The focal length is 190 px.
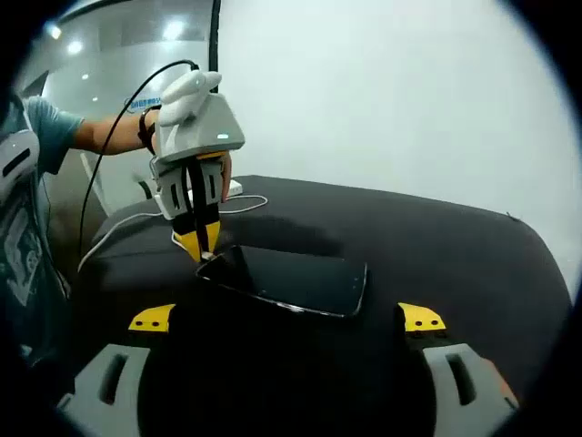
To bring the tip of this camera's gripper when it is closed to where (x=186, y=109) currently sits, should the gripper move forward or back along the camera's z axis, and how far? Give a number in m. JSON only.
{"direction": "back", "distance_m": 0.029}

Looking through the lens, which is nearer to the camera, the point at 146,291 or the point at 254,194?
the point at 146,291

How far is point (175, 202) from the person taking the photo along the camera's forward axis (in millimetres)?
169

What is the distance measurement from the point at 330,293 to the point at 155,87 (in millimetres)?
1255

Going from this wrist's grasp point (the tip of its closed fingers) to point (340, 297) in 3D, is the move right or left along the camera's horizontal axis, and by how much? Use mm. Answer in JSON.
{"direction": "right", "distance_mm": 26}

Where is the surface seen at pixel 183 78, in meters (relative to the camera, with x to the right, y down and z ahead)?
(-0.073, -0.095, 0.090)

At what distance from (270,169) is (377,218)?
1.909 ft

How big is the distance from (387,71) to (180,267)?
0.588 meters

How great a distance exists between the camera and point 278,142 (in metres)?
0.706

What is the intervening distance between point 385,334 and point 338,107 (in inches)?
22.03

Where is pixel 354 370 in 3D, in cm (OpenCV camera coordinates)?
(3.5, 8.3, 7.7)

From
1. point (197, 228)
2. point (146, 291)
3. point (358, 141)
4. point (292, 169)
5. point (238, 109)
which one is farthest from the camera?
point (238, 109)

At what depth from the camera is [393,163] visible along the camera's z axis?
428 millimetres

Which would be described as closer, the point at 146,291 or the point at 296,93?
the point at 146,291

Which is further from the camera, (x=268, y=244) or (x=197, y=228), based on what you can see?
(x=268, y=244)

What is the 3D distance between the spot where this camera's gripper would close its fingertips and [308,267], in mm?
49

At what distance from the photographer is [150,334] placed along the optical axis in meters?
0.060

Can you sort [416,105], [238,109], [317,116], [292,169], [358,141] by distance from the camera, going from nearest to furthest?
[416,105]
[358,141]
[317,116]
[292,169]
[238,109]

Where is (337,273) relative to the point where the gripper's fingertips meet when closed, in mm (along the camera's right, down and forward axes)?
(31, -6, 34)

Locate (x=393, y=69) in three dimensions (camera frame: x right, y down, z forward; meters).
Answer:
(0.258, -0.373, 0.321)

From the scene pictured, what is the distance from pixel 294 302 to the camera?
5.19 inches

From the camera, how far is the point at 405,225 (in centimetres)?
25.5

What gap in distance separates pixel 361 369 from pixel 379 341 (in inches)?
0.94

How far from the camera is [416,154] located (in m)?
0.374

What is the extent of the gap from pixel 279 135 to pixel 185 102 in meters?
0.643

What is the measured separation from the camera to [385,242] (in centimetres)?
21.5

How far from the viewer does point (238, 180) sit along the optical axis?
0.801 meters
